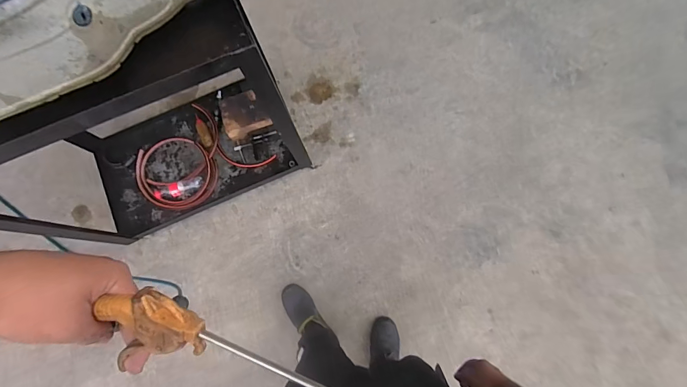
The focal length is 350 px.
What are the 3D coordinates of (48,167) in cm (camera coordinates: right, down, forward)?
(-127.6, -11.4, 152.2)

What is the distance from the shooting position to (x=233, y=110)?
1499mm

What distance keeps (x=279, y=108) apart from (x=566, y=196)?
1223mm

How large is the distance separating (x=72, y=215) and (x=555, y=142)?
6.805 ft

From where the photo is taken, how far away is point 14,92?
0.587m

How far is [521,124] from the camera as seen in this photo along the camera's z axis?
146.9 centimetres

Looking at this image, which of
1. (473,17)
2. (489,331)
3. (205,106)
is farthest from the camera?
(473,17)

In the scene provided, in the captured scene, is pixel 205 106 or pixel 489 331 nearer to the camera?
pixel 489 331

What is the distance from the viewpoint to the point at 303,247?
1457 mm

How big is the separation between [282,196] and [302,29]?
804 mm

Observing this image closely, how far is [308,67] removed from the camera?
1631 mm

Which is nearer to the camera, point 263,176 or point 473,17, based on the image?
point 263,176

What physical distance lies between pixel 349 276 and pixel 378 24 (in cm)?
114.7

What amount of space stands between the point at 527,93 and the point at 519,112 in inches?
3.37

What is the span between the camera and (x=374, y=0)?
162.7 centimetres

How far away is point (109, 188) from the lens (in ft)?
4.708

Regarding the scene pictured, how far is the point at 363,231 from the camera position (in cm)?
144.6

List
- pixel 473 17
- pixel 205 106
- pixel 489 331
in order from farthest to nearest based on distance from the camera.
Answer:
pixel 473 17 > pixel 205 106 > pixel 489 331

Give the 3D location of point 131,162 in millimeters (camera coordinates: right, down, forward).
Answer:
(-888, -130, 1474)

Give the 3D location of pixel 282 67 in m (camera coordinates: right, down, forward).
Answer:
(-0.280, -0.582, 1.625)

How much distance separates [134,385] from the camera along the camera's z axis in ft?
4.638

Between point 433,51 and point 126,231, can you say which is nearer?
point 126,231

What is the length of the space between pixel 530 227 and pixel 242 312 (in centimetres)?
120.9
